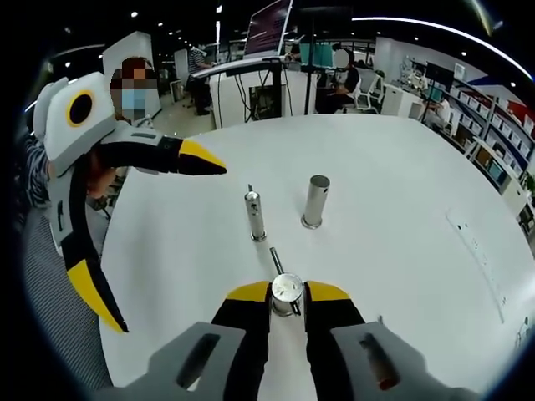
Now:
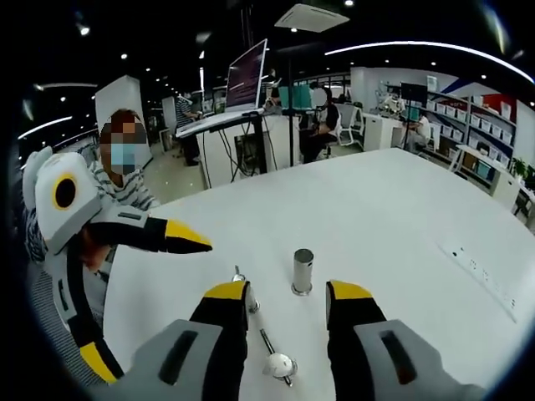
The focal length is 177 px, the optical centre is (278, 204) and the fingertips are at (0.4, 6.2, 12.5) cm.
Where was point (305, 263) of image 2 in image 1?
[322, 188]
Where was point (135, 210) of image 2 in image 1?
[149, 130]
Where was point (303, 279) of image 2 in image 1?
[315, 210]
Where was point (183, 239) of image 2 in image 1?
[197, 157]
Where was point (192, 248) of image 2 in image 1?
[205, 169]
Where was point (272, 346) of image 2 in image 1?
[281, 265]
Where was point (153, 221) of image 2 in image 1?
[168, 140]
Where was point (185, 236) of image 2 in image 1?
[199, 155]
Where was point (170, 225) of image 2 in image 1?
[186, 144]
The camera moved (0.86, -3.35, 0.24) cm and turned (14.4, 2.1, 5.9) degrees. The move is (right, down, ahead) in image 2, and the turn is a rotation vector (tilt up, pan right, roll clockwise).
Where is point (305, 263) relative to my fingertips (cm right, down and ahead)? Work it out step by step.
Same point in image 1: (322, 188)
Lens distortion: too large to triangulate
Depth by eye: about 16.0 cm
Right of the camera: about 2.6 cm
Down from the camera: about 5.6 cm
Offset = (right, down, depth) - fingertips = (2.6, 5.6, 16.0) - (0.4, 6.2, 12.5) = (2.2, -0.6, 3.5) cm
Would the fingertips close on that exact spot? no
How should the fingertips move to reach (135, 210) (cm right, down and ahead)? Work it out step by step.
Same point in image 1: (149, 130)
Lens distortion: too large to triangulate
Depth by eye: about 13.1 cm
Right of the camera: about -14.0 cm
Down from the camera: about 0.6 cm
Offset = (right, down, depth) - fingertips = (-14.0, 0.6, 13.1) - (0.4, 6.2, 12.5) = (-14.4, -5.6, 0.6) cm
Would the fingertips close on that exact spot? no
